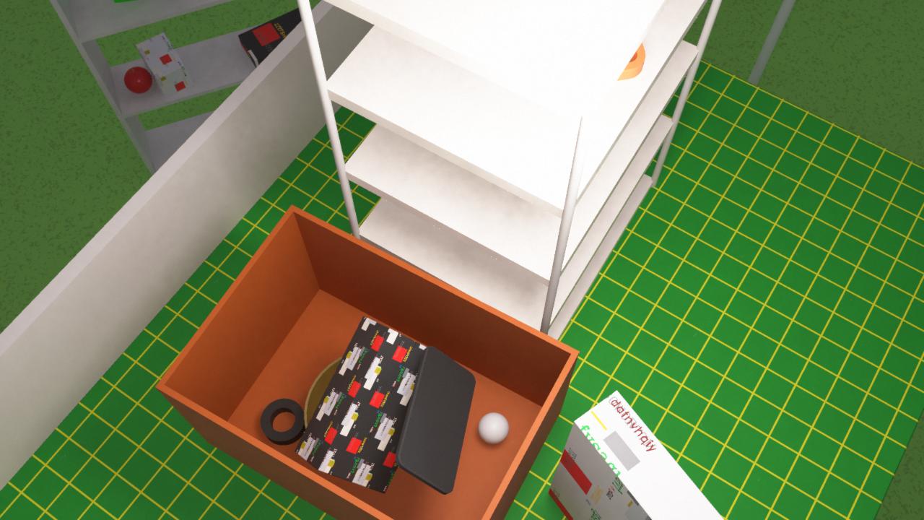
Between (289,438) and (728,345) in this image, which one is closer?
(289,438)

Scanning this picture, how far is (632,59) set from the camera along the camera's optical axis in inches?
34.14

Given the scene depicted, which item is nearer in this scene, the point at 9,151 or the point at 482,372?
the point at 482,372

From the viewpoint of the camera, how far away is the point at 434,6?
2.336 ft

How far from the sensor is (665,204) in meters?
1.320

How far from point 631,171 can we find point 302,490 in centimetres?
56.8

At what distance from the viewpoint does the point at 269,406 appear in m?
1.160

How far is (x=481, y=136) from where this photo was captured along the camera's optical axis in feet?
2.726

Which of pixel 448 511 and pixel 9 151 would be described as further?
pixel 9 151

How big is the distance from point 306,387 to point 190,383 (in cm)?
20.0

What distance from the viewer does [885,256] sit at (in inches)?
50.39

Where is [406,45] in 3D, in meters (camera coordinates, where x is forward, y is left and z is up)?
(0.880, 0.054, 0.210)

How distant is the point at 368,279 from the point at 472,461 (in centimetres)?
26.7

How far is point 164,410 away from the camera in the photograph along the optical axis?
1.181 m

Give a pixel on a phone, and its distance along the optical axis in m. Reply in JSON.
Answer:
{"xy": [436, 421], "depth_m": 0.980}

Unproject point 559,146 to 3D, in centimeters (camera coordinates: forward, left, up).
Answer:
(82.6, -9.0, 10.5)

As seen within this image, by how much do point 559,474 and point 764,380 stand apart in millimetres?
349

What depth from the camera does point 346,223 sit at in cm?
130.7

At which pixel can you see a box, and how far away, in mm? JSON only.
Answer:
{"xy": [364, 408], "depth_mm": 995}
